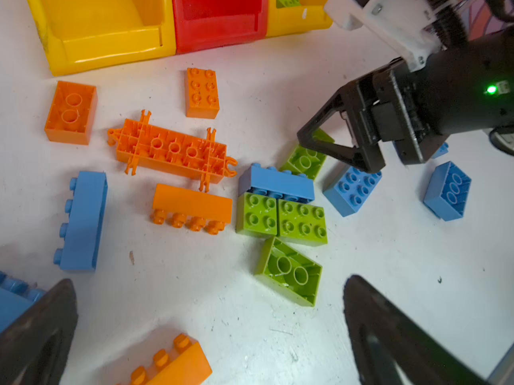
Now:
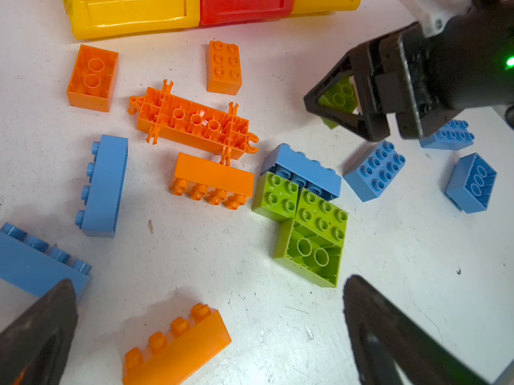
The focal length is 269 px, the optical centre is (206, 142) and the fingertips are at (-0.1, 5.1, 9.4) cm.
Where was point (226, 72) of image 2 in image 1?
[203, 97]
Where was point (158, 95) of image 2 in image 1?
[136, 126]
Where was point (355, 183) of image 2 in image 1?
[334, 199]
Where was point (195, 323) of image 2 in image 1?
[177, 354]
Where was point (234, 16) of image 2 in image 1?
[210, 42]
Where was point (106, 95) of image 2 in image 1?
[84, 129]
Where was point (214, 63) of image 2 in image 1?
[191, 90]
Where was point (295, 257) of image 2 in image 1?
[275, 275]
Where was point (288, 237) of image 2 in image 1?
[268, 256]
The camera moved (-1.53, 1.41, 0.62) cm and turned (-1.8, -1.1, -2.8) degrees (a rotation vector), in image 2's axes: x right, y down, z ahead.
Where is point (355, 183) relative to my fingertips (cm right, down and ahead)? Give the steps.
Same point in image 1: (334, 199)
Lens distortion: small
Corrected for the turn = (334, 199) rotated by (1.8, 1.1, 2.8) degrees = (337, 197)
Parallax in x = 337 − 355 = -18 px
Pixels from centre = 337 − 206 = 131 px
Depth = (focal length × move right − pixels from centre × move ahead) ÷ parallax = (269 × (-1.53) − 131 × 0.62) ÷ (-18) = (-411.57 − 81.22) ÷ (-18) = -492.79 ÷ (-18) = 27.4 cm
Right of the camera ≈ 15.1 cm
Down from the camera ≈ 3.9 cm
Offset = (right, down, depth) − fingertips = (15.1, 3.9, 27.4) − (-0.1, 5.1, 9.4) = (15.2, -1.2, 18.0) cm
Would closing now pinch that exact spot? no
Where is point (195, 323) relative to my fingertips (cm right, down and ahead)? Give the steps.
Same point in image 1: (177, 354)
Lens distortion: small
Corrected for the turn = (177, 354) rotated by (1.8, 1.1, 2.8) degrees = (173, 339)
Parallax in x = 173 − 195 = -22 px
Pixels from centre = 173 − 206 = -33 px
Depth = (focal length × move right − pixels from centre × move ahead) ÷ parallax = (269 × (-1.53) − (-33) × 0.62) ÷ (-22) = (-411.57 − (-20.46)) ÷ (-22) = -391.11 ÷ (-22) = 17.8 cm
Right of the camera ≈ -0.7 cm
Down from the camera ≈ 11.2 cm
Offset = (right, down, depth) − fingertips = (-0.7, 11.2, 17.8) − (-0.1, 5.1, 9.4) = (-0.6, 6.1, 8.4) cm
Would closing now pinch that exact spot? no
